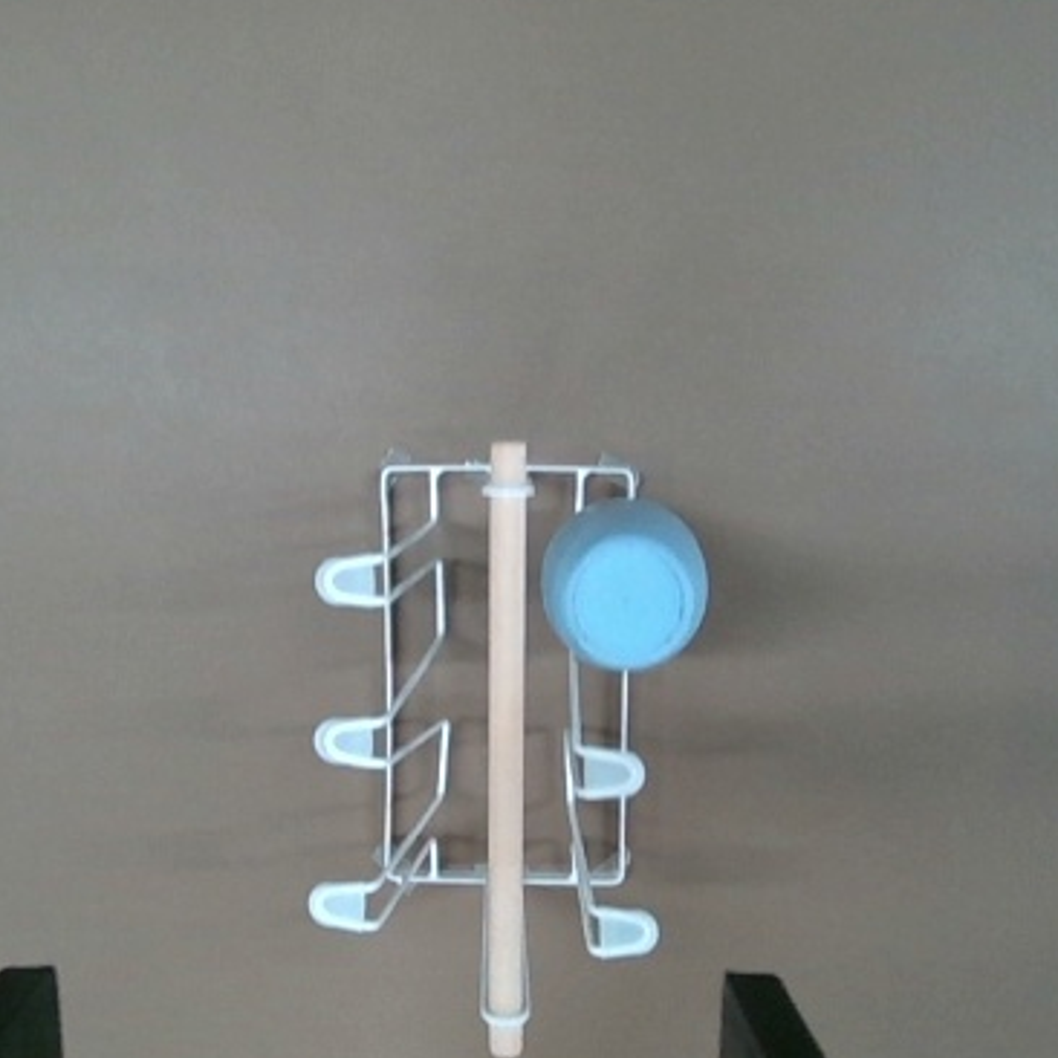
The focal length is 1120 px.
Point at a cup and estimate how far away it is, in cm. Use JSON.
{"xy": [625, 585], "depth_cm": 44.0}
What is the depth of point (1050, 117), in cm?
55.2
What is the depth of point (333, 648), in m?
0.612
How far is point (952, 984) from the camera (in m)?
0.626
